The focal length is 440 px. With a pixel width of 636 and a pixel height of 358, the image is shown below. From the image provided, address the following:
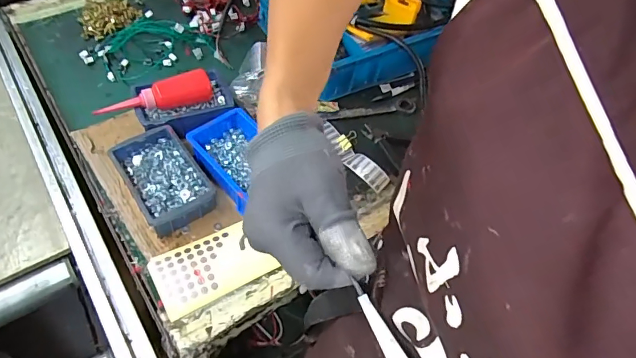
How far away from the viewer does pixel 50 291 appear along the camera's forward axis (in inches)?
21.50

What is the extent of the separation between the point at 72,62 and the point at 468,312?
78.3cm

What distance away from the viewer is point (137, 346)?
51.1 cm

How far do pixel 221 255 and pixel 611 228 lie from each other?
0.466 m

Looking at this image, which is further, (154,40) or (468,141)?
(154,40)

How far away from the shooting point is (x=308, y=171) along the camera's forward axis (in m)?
0.257

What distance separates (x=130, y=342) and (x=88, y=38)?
1.898 ft

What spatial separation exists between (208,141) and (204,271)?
205 millimetres

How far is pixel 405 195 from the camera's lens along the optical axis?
0.764 ft

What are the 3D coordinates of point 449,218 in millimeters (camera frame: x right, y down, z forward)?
(53, 16, 184)

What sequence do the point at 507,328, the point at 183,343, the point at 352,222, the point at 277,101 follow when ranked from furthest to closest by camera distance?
1. the point at 183,343
2. the point at 277,101
3. the point at 352,222
4. the point at 507,328

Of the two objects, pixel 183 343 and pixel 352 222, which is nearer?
pixel 352 222

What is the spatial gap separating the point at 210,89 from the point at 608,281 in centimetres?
60.7

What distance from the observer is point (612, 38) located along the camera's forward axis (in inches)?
6.06

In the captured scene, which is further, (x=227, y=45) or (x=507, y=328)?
(x=227, y=45)

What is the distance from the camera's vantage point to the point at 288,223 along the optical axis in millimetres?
255

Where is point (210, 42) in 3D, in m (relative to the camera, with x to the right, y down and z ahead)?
(-0.206, -0.259, 0.802)

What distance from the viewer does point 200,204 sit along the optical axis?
1.799 ft

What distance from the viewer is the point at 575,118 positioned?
161mm

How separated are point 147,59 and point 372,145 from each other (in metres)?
0.436

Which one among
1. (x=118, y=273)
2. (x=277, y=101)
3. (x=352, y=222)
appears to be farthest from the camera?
(x=118, y=273)

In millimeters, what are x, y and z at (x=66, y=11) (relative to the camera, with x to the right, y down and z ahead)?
(-508, -339, 829)

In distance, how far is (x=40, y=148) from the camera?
2.120 ft
